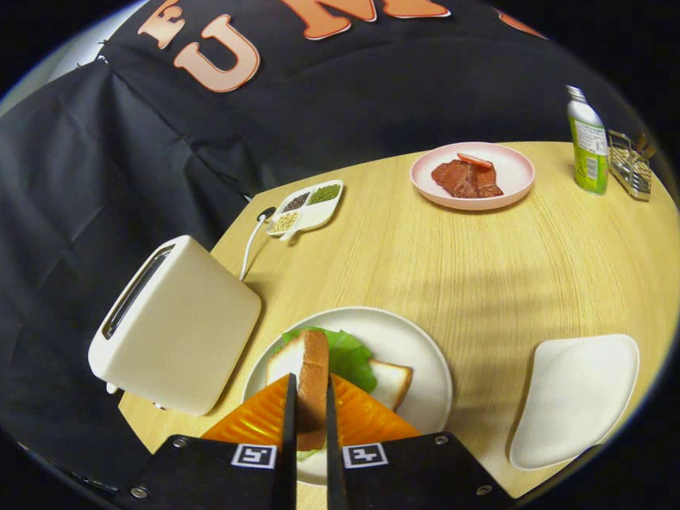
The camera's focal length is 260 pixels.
Input: what's the real distance the bread slice at pixel [304, 375] to the spot at [168, 162]
Reply in plain English.
Output: It's about 40.6 inches.
Input: Tell me the distance between the camera and the greens at pixel [352, 359]. Reply in plain English.
Output: It's roughly 8.2 inches from the lens.
Input: Not the pixel distance, the real one: how far is the spot at [232, 399] from the greens at pixel [352, 359]? Reply in plain English.
Output: About 7.2 inches.
Input: Find the difference in distance from the camera, the spot at [398, 171] versus the spot at [340, 249]. Reply in plain English.
Output: About 4.0 inches further away.
Input: distance from camera to the bread slice at pixel [304, 375]? Reply in plain English.
Output: Looks like 4.9 inches.
